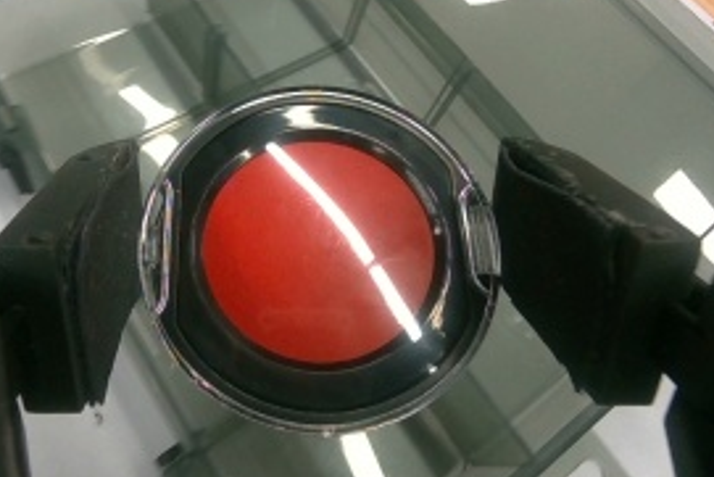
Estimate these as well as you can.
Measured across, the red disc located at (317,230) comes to 0.04 metres.
